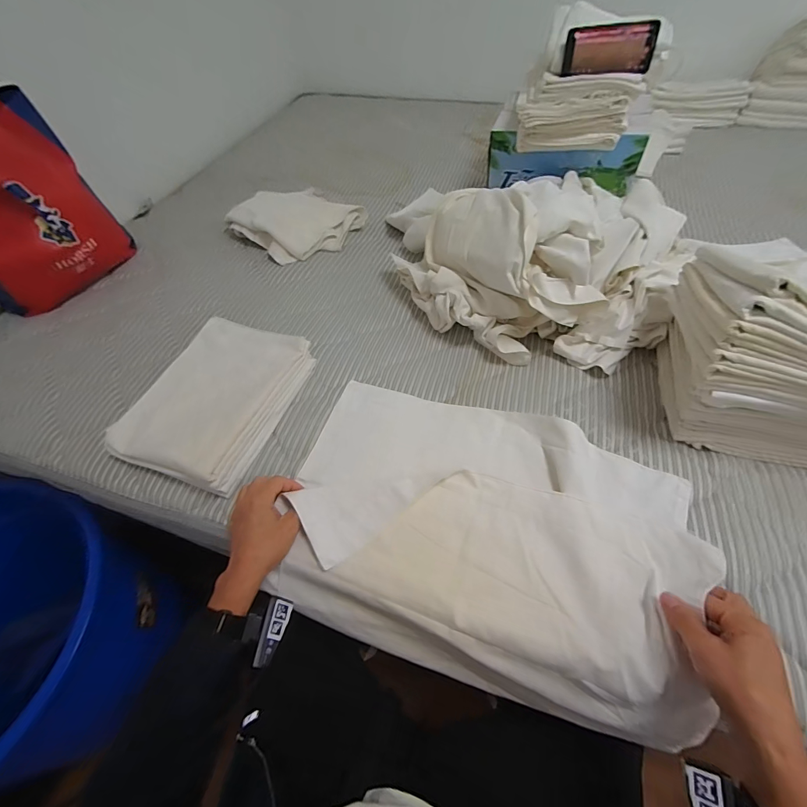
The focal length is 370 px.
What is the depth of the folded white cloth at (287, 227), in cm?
92.1
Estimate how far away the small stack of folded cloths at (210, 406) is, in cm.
60.6
